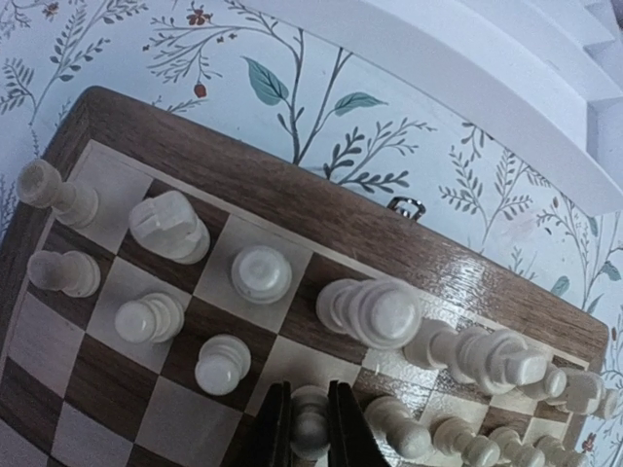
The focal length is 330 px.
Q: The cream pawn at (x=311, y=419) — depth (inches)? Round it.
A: It's about 3 in away.
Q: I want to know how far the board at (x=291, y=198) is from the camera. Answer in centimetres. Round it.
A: I'd estimate 11 cm.
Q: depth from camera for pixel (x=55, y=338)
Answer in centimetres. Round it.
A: Looks like 9 cm.
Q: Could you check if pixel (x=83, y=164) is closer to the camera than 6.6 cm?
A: No.
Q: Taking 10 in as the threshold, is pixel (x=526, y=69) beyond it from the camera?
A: No.
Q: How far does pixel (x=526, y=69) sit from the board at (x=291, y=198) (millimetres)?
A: Just about 193 mm.
